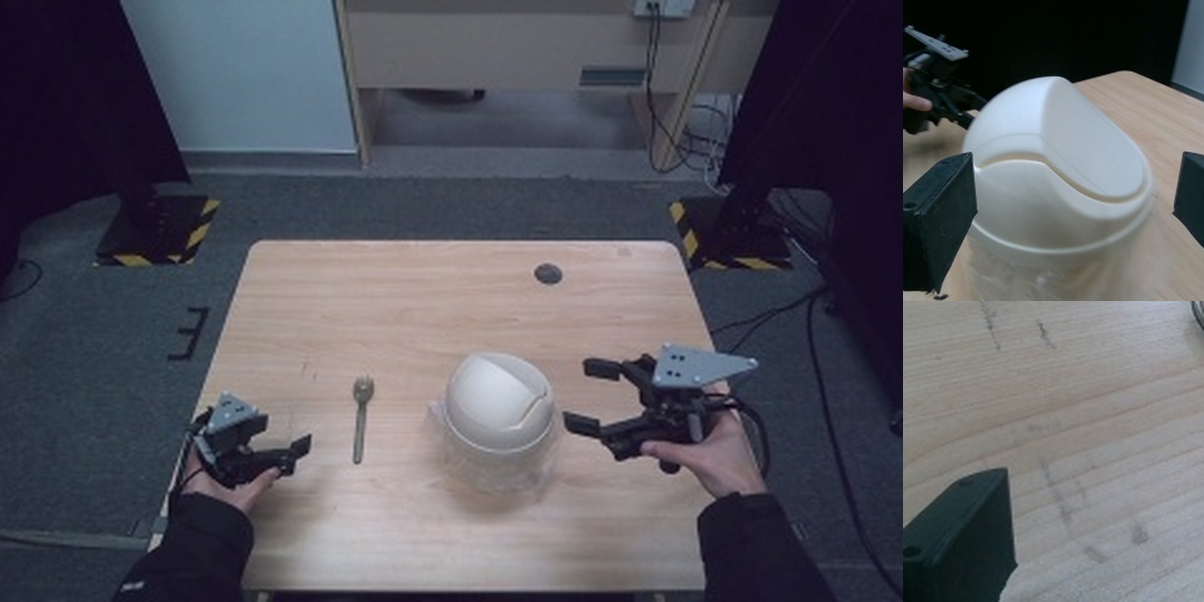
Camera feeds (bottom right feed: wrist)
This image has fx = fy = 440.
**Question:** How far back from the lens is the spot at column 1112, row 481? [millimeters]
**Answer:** The spot at column 1112, row 481 sits about 157mm away.

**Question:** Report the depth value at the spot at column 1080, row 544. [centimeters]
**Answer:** Close to 14.4cm.

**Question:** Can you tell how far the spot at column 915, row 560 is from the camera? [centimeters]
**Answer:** 6.7cm from the camera.

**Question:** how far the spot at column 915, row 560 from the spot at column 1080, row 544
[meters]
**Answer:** ~0.084m

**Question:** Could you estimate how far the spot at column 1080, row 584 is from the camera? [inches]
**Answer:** The spot at column 1080, row 584 sits about 5.4in away.

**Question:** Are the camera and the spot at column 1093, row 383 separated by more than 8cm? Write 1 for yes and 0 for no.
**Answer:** 1

